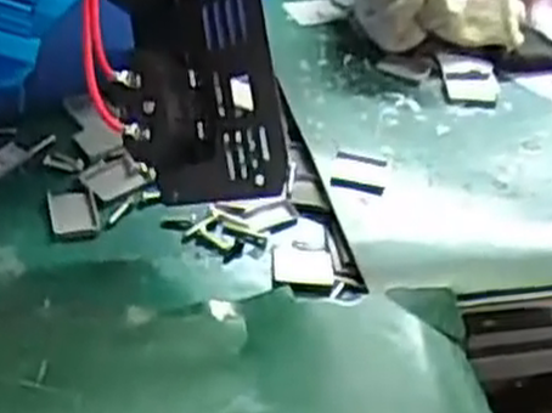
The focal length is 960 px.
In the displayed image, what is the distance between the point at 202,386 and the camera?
0.32m

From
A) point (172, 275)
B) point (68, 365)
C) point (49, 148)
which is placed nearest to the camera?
point (68, 365)

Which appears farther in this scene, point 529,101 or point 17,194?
point 529,101

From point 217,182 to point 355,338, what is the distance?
0.244 ft

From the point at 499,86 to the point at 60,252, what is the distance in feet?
0.74

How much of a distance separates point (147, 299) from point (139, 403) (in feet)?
0.15

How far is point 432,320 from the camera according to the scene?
0.35 metres

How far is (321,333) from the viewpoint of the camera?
13.42 inches

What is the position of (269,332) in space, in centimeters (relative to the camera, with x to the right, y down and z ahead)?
(-0.3, 4.4, 33.9)

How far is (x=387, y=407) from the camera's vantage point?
0.32 meters

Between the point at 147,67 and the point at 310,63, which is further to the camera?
the point at 310,63

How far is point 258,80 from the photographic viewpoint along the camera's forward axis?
0.35 metres

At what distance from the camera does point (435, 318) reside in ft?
1.16

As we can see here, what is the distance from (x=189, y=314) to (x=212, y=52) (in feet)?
0.31

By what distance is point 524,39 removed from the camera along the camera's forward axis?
470mm

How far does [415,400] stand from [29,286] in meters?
0.14

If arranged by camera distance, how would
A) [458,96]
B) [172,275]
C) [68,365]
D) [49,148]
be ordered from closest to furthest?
[68,365], [172,275], [49,148], [458,96]

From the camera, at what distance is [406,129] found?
42.9cm

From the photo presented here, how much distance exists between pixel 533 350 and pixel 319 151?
120 millimetres

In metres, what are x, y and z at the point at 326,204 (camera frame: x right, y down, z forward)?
(0.020, -0.001, 0.390)

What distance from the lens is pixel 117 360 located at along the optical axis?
325mm

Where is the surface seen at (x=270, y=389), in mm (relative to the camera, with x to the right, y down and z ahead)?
(-2, 61, 321)
